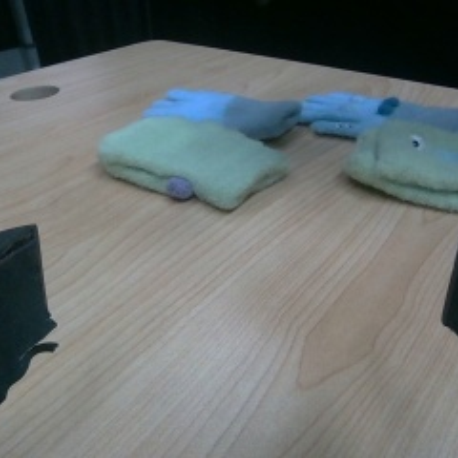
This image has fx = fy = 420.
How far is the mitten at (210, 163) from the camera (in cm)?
26.6
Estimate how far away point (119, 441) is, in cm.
13.1
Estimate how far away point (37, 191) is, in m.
0.263
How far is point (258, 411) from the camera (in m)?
0.138
